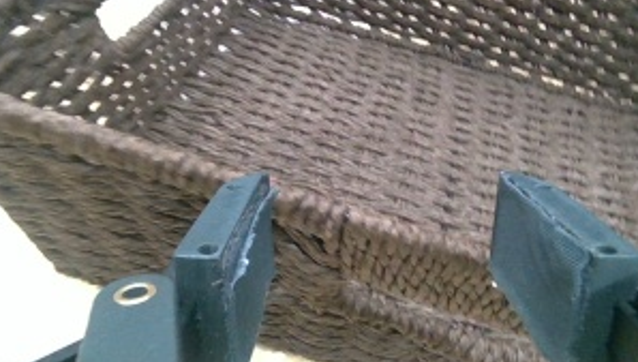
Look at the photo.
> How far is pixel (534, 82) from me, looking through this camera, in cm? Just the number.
34.1
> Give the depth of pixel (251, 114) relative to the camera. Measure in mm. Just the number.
304
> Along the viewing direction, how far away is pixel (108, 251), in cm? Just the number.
20.5
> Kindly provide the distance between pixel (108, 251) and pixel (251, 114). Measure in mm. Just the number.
133
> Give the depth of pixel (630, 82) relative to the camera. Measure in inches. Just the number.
12.9
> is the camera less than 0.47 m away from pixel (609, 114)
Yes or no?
yes
